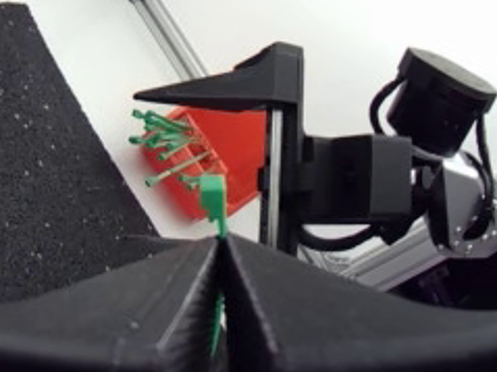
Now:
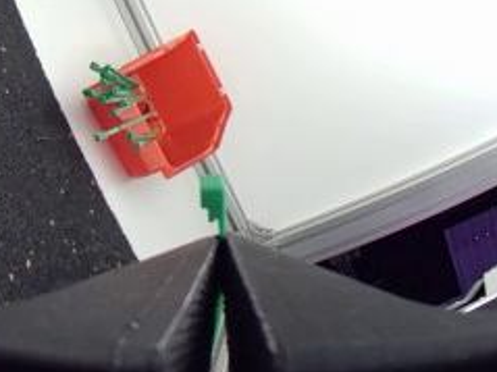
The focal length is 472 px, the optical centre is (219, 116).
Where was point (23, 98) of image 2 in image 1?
[71, 152]
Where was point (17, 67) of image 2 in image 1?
[62, 123]
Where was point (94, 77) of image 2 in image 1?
[139, 124]
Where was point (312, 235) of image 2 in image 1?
[392, 257]
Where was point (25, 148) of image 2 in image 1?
[76, 199]
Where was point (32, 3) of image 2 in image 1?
[74, 60]
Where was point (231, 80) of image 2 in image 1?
hidden
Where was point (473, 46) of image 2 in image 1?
out of view
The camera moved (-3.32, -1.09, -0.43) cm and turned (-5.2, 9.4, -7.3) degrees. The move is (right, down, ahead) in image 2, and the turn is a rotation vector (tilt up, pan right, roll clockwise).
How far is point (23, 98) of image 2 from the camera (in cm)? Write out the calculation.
Same point in image 1: (71, 152)
Lens distortion: too large to triangulate
Depth ~ 43.9 cm
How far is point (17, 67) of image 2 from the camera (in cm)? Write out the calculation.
Same point in image 1: (62, 123)
Lens distortion: too large to triangulate
Depth ~ 44.9 cm
